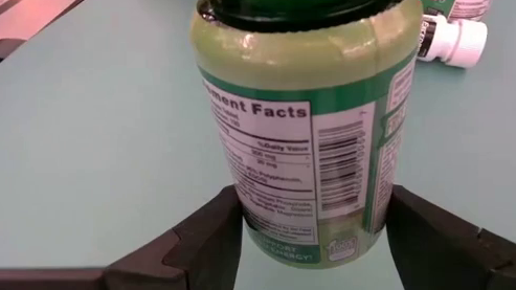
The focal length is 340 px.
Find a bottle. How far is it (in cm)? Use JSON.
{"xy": [306, 22], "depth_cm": 5.8}
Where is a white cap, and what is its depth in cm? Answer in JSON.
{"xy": [469, 46], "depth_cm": 23.7}
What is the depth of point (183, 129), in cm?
22.0
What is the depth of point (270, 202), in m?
0.08
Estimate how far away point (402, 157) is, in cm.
20.6
